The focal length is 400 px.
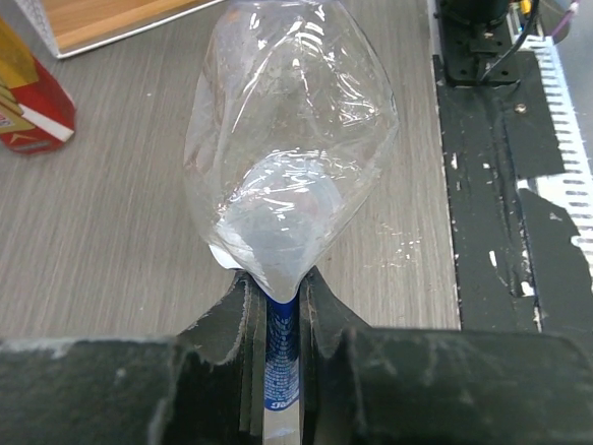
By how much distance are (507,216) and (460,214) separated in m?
0.040

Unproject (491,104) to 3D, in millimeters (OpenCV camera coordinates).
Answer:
(190, -115, 388)

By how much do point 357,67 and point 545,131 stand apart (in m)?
0.351

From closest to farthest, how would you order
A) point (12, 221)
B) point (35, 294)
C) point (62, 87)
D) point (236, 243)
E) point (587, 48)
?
point (236, 243) < point (35, 294) < point (12, 221) < point (62, 87) < point (587, 48)

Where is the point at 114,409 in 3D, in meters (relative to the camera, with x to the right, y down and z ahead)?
(-0.014, 0.014, 0.030)

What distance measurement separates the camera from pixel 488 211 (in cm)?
34.4

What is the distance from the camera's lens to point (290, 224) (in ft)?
0.328

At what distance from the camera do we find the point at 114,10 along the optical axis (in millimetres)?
438

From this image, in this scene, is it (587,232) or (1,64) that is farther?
(587,232)

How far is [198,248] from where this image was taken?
0.336 meters

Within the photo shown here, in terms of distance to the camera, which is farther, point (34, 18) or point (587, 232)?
point (34, 18)

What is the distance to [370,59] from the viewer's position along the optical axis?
106mm

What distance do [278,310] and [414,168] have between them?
0.929 ft

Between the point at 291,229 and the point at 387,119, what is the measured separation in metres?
0.041

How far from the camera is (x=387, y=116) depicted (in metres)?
0.109

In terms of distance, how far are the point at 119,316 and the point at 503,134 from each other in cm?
37.6

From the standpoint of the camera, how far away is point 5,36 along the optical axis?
301 mm

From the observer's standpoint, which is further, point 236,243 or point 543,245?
point 543,245

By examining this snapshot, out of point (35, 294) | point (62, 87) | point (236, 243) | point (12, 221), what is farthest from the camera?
point (62, 87)

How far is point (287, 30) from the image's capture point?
9.5 cm

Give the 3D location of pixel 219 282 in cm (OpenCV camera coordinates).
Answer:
(-6.3, 4.9, 32.4)

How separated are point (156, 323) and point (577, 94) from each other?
444mm

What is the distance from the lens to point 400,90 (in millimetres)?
400
